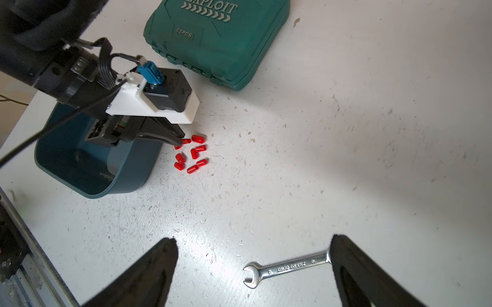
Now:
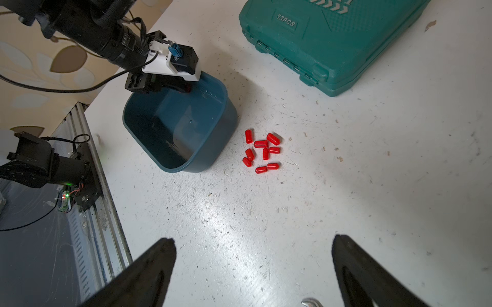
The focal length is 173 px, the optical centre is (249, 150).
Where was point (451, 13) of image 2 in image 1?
[307, 11]
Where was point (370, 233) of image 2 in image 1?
[284, 192]
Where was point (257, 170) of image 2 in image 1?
[189, 170]
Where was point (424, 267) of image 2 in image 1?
[322, 204]
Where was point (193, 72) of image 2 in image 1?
moved
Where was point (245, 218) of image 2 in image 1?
[187, 217]
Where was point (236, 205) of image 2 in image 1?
[176, 208]
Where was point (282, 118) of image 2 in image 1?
[202, 118]
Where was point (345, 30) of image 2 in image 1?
[230, 35]
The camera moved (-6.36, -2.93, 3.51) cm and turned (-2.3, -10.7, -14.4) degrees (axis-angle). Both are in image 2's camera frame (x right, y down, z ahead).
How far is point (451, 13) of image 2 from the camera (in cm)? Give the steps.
Same point in image 1: (307, 11)
Lens distortion: small, but non-square pixels can throw off triangulation
Estimated depth ≈ 23.7 cm
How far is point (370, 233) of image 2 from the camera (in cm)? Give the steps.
Same point in image 1: (284, 192)
Lens distortion: small, but non-square pixels can throw off triangulation
Estimated depth ≈ 20.6 cm
